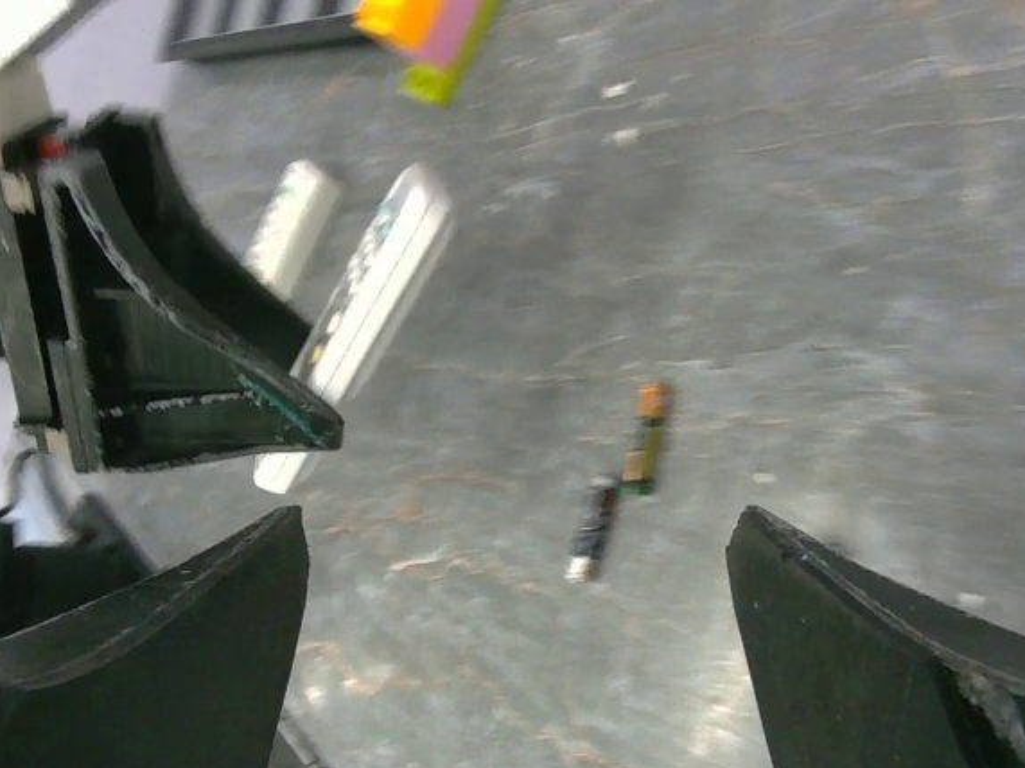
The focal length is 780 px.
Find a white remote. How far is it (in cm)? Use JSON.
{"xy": [404, 237], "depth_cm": 25.5}
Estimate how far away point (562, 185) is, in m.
0.348
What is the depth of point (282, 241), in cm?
45.9
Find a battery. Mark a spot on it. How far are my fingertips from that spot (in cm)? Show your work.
Where the fingertips would meet: pixel (517, 520), depth ~ 15.0 cm
Battery: pixel (600, 501), depth ~ 30.4 cm
Ahead = object depth - fingertip depth = 30.4 - 15.0 = 15.4 cm
Right of the fingertips ~ 3.1 cm
Down from the fingertips ~ 1.0 cm
Distance = sqrt(ahead**2 + right**2 + down**2) = sqrt(15.4**2 + 3.1**2 + 1.0**2) = 15.7 cm
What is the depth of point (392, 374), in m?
0.403
